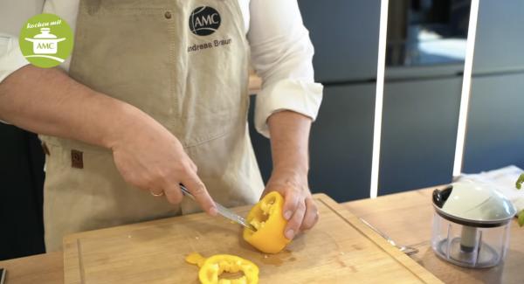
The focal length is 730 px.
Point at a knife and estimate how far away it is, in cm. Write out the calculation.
Location: (223, 211)
Edges: (180, 188), (256, 229)
Span in pixels = sqrt((256 - 180)^2 + (229 - 188)^2) = 86 px
Actual span: about 12.4 cm
Distance from the camera = focal length * actual span / span in pixels = 730 * 12.4 / 86 = 105.3 cm
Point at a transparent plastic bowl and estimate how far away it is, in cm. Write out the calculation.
Location: (469, 241)
Edges: (432, 235), (506, 247)
Span in pixels = sqrt((506 - 432)^2 + (247 - 235)^2) = 75 px
Actual span: about 11.0 cm
Distance from the camera = focal length * actual span / span in pixels = 730 * 11.0 / 75 = 107.1 cm
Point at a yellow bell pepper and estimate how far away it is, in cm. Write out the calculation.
Location: (267, 225)
Edges: (265, 252), (270, 192)
Span in pixels = sqrt((270 - 265)^2 + (252 - 192)^2) = 60 px
Actual span: about 8.3 cm
Distance from the camera = focal length * actual span / span in pixels = 730 * 8.3 / 60 = 101.0 cm
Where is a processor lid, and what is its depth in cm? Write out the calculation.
Location: (473, 204)
Edges: (433, 197), (516, 211)
Span in pixels = sqrt((516 - 433)^2 + (211 - 197)^2) = 84 px
Actual span: about 12.0 cm
Distance from the camera = focal length * actual span / span in pixels = 730 * 12.0 / 84 = 104.3 cm
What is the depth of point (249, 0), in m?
1.204
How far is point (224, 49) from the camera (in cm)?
115.8
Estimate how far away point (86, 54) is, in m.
1.071
